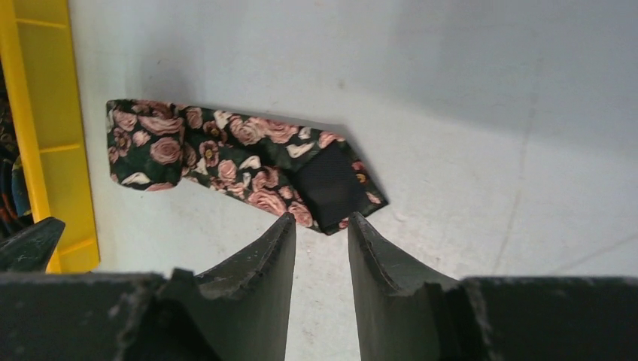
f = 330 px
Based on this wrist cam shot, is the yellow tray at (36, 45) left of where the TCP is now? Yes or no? Yes
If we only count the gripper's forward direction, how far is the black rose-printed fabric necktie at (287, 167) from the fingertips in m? 0.081 m
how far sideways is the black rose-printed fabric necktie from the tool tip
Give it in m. Left: 0.025 m
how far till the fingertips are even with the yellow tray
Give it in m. 0.212 m
